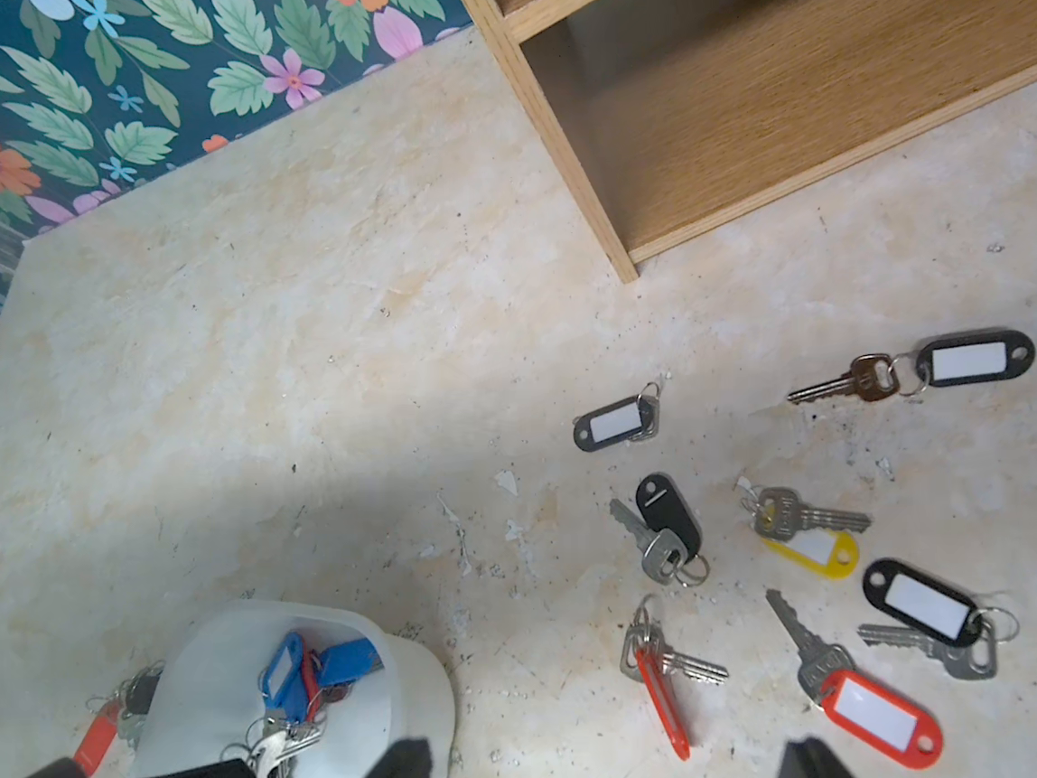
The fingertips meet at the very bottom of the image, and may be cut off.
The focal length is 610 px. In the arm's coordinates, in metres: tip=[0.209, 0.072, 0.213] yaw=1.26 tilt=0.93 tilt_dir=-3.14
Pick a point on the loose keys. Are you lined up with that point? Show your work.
Loose keys: pixel (809, 547)
Going straight down, the gripper lands at: (768, 733)
Gap right in the picture ≈ 0.027 m
Gap up in the picture ≈ 0.076 m
Picture right, in the arm's axes = (cos(yaw), sin(yaw)) = (cos(1.26), sin(1.26)) = (0.306, 0.952)
Picture up, in the arm's axes = (-sin(yaw), cos(yaw)) = (-0.952, 0.306)
Move = gap right × picture right + gap up × picture up = 0.027 × (0.306, 0.952) + 0.076 × (-0.952, 0.306) = (-0.064, 0.049) m
Goal = tip + move = (0.209, 0.072) + (-0.064, 0.049) = (0.145, 0.121) m
Distance to move = √((-0.064)² + 0.049²) = 0.081 m
Lined up (within 0.02 m)? 0.081 ≥ 0.02, so no
